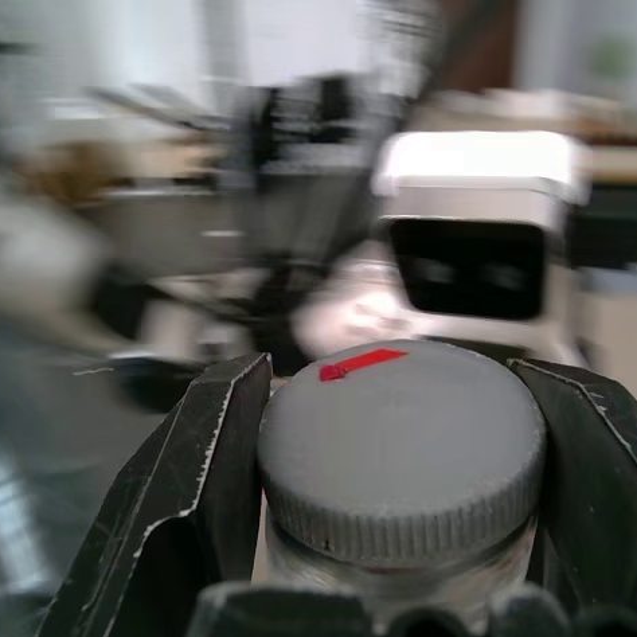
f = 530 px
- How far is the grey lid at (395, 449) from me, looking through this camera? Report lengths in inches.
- 3.1 inches
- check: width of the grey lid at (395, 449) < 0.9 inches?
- no
